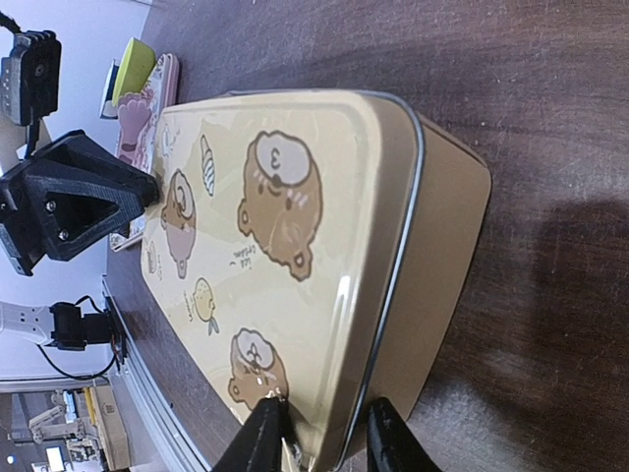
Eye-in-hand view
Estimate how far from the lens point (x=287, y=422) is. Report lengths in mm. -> About 85 mm.
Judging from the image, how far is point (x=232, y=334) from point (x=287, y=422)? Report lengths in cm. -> About 3.6 cm.
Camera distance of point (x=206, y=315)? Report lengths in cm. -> About 12.4 cm.
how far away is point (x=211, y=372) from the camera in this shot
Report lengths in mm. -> About 124 mm.
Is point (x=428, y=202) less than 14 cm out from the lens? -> Yes.
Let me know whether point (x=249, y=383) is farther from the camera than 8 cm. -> Yes.
